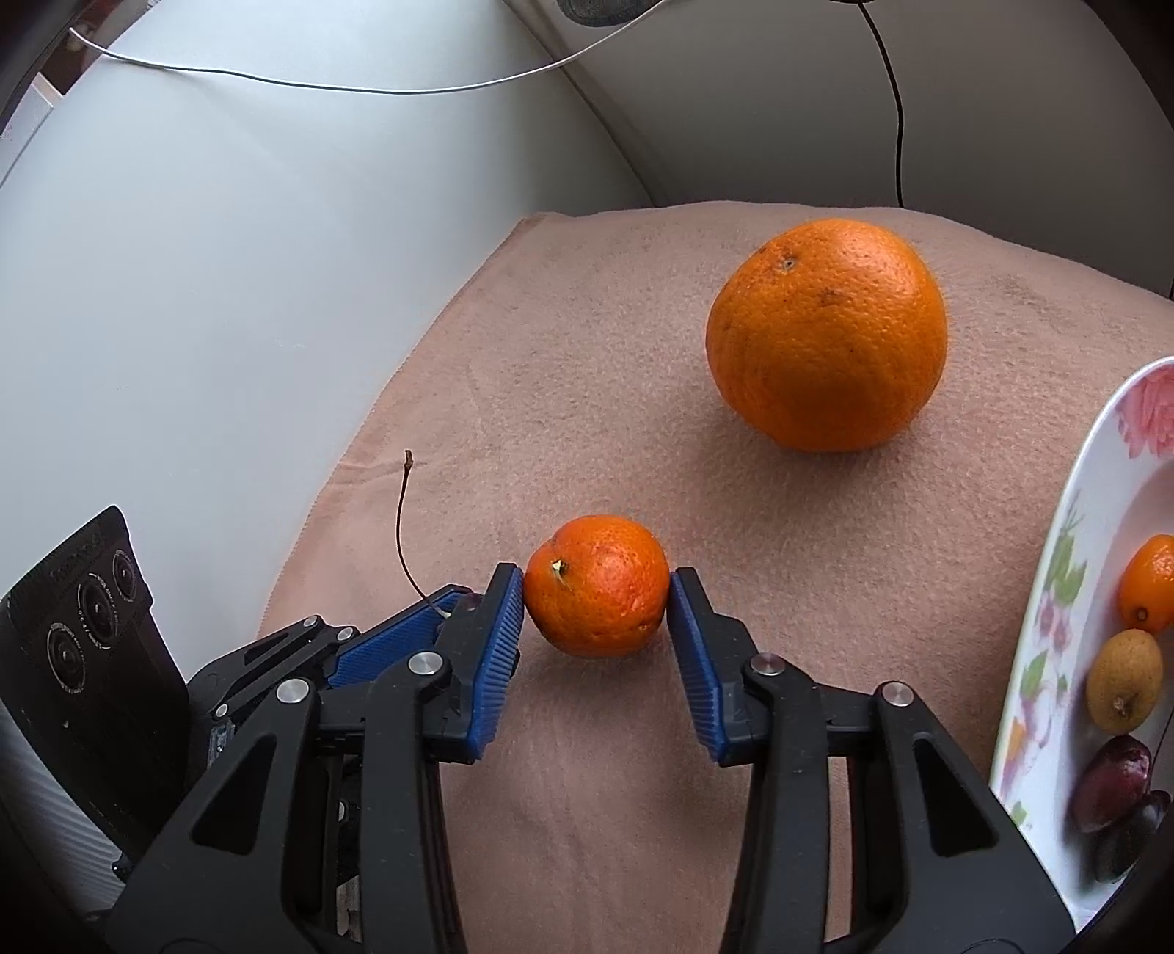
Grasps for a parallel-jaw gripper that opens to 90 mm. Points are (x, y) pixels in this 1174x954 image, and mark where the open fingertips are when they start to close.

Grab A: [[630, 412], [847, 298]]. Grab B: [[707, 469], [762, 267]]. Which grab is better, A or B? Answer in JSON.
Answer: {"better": "B", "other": "finger_hits_object"}

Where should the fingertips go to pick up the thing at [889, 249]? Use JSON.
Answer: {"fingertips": [[690, 385], [959, 321]]}

